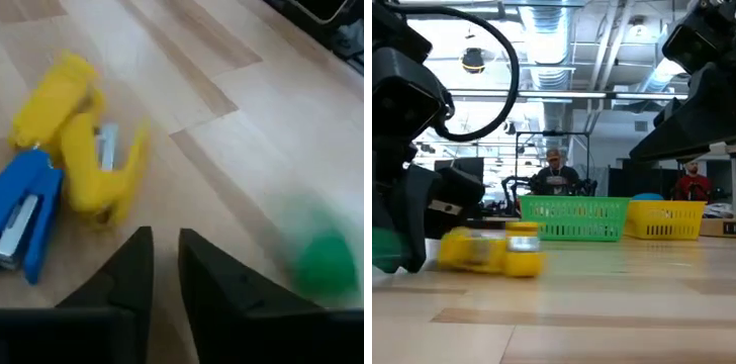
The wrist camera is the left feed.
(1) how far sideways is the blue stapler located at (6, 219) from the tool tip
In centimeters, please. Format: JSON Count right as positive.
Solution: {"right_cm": -4.6}
